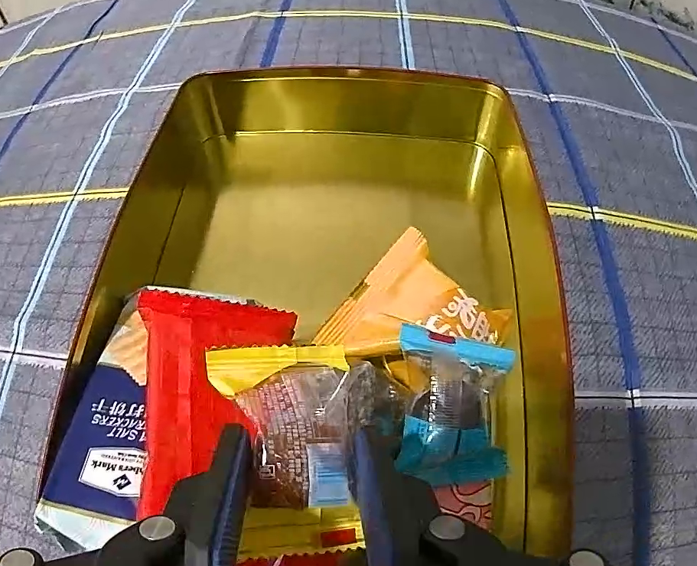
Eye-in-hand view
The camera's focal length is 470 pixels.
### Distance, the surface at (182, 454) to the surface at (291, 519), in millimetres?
approx. 35 mm

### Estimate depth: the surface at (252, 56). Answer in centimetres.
approx. 32.7 cm

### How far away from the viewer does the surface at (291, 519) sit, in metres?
approx. 0.105 m

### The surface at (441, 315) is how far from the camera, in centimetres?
approx. 16.8 cm

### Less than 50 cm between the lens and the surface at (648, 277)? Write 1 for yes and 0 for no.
1

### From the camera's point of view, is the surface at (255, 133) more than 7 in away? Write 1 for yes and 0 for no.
1

